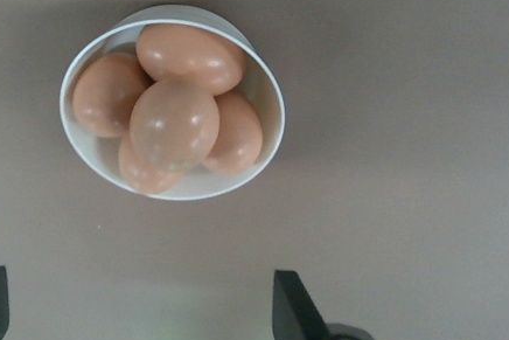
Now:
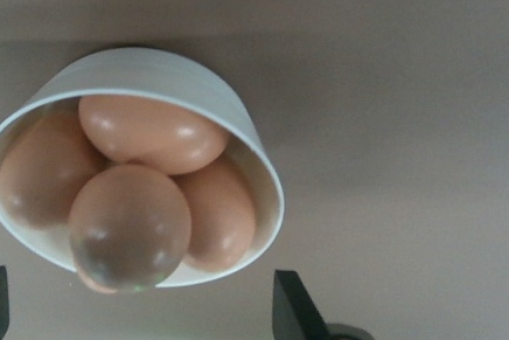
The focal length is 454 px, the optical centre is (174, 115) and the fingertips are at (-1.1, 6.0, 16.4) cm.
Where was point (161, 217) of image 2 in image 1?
[200, 112]
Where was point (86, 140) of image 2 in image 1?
[140, 70]
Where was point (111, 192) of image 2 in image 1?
[164, 94]
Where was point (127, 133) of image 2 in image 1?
[174, 57]
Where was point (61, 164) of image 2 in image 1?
[122, 85]
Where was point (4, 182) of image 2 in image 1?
[78, 100]
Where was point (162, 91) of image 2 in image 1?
[204, 23]
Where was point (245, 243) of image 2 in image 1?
[254, 154]
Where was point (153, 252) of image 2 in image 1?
[192, 138]
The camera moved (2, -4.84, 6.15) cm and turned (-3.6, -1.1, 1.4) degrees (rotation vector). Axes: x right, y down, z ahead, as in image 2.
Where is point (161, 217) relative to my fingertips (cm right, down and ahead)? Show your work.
Match in image 1: (200, 112)
Lens distortion: small
Corrected for the turn = (200, 112) rotated by (3.6, 1.1, -1.4) degrees = (208, 83)
Disparity in y = 83 - 217 = -134 px
Pixels from centre = 83 - 115 = -32 px
Depth = (focal length · move down - pixels from centre · move ahead) / disparity = (454 · (-4.84) - (-32) · 6.15) / (-134) = (-2197.36 - (-196.8)) / (-134) = -2000.56 / (-134) = 14.9 cm
Right of the camera = (x - centre x) · depth / focal length = (161 - 174) · 14.9 / 454 = -0.4 cm
Down from the camera = (y - centre y) · depth / focal length = (217 - 115) · 14.9 / 454 = 3.3 cm
From the fingertips = (right, down, depth) - fingertips = (-0.4, 3.3, 14.9) - (-1.1, 6.0, 16.4) = (0.7, -2.7, -1.5) cm
Is that point where the fingertips would close? no
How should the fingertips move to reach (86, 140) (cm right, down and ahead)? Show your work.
Match in image 1: (140, 70)
Lens distortion: small
Corrected for the turn = (140, 70) rotated by (3.6, 1.1, -1.4) degrees = (147, 42)
Disparity in y = 42 - 140 = -98 px
Pixels from centre = 42 - 115 = -73 px
Depth = (focal length · move down - pixels from centre · move ahead) / disparity = (454 · (-4.84) - (-73) · 6.15) / (-98) = (-2197.36 - (-448.95)) / (-98) = -1748.41 / (-98) = 17.8 cm
Right of the camera = (x - centre x) · depth / focal length = (86 - 174) · 17.8 / 454 = -3.5 cm
Down from the camera = (y - centre y) · depth / focal length = (140 - 115) · 17.8 / 454 = 1.0 cm
From the fingertips = (right, down, depth) - fingertips = (-3.5, 1.0, 17.8) - (-1.1, 6.0, 16.4) = (-2.4, -5.0, 1.4) cm
Is that point where the fingertips would close? no
